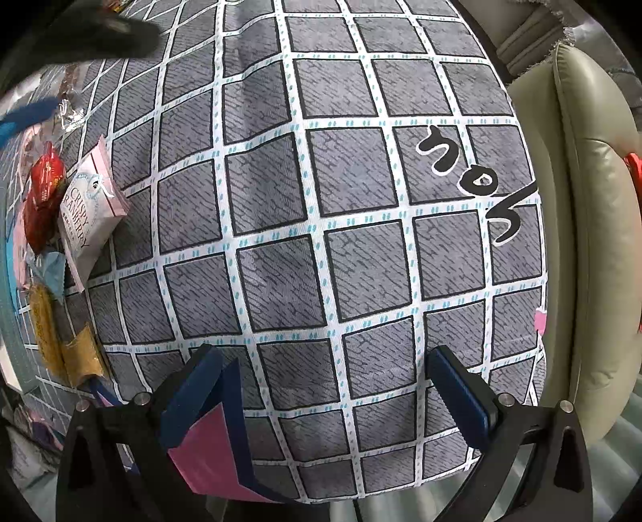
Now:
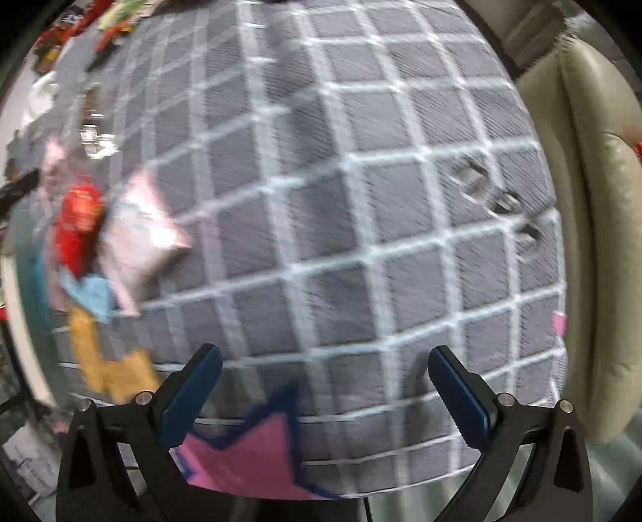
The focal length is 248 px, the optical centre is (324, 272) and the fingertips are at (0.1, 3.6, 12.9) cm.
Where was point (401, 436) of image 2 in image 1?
[356, 439]
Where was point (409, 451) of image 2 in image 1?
[366, 456]
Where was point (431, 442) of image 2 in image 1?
[392, 448]
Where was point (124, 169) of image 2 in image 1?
[90, 143]
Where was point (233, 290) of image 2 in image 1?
[174, 265]
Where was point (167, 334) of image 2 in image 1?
[114, 313]
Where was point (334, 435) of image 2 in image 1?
[282, 433]
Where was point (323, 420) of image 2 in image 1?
[269, 415]
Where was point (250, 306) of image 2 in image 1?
[189, 282]
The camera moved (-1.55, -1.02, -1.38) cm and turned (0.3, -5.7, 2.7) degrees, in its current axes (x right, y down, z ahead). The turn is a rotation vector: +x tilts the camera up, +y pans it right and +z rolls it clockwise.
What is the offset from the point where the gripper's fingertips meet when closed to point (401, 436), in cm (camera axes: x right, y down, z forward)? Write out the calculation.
Same point in image 1: (356, 439)
Lens distortion: too large to triangulate
Depth ≈ 13.7 cm
Right of the camera ≈ 5.3 cm
Down from the camera ≈ 11.3 cm
From the fingertips = (right, down, depth) − fingertips = (5.3, 11.3, 13.7) − (0.1, 3.6, 12.9) = (5.2, 7.7, 0.8) cm
Would the fingertips close on that exact spot? no
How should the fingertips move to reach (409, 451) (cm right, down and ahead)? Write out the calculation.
Same point in image 1: (366, 456)
Lens distortion: too large to triangulate
Depth ≈ 13.8 cm
Right of the camera ≈ 6.3 cm
Down from the camera ≈ 13.1 cm
From the fingertips = (right, down, depth) − fingertips = (6.3, 13.1, 13.8) − (0.1, 3.6, 12.9) = (6.2, 9.5, 0.9) cm
Would the fingertips close on that exact spot? no
